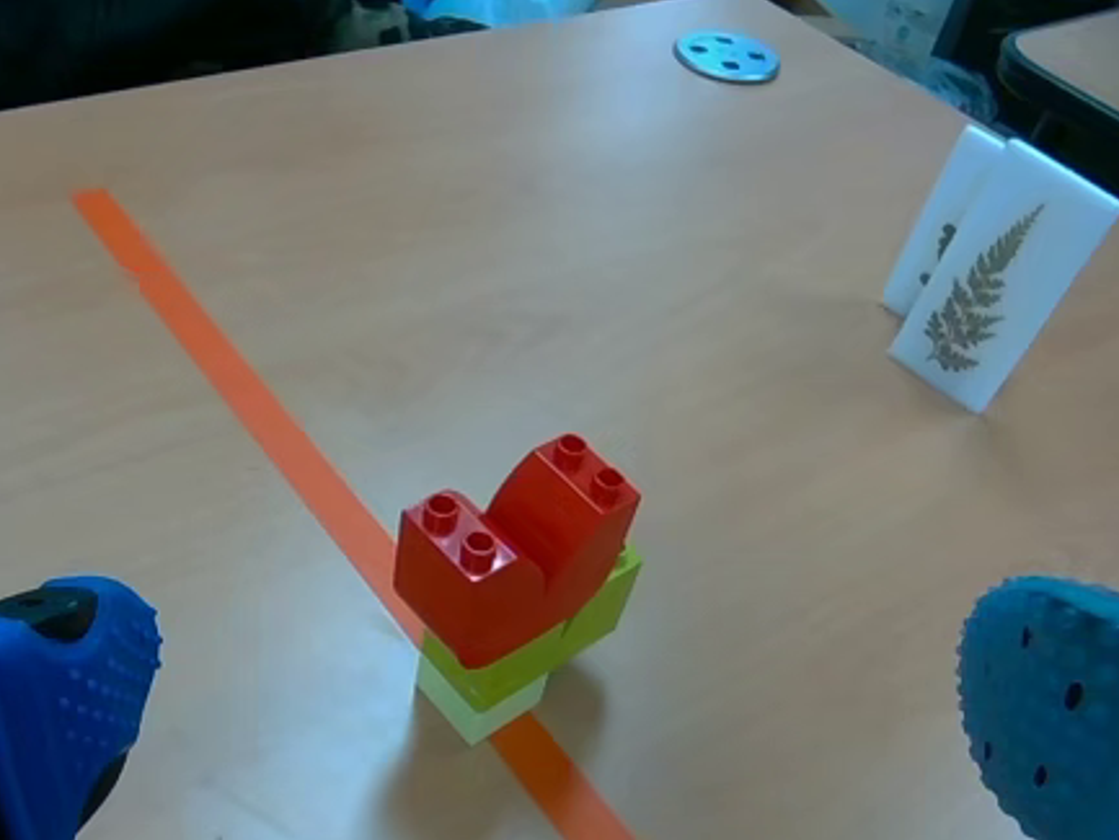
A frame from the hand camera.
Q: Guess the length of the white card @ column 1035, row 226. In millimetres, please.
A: About 110 mm.
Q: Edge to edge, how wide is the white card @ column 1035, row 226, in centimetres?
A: About 5.4 cm.
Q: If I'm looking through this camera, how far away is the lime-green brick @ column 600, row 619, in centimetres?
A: About 33.6 cm.
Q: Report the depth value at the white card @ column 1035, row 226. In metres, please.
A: About 0.442 m.
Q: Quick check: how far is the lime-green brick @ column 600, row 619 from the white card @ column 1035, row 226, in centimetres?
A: About 28.4 cm.
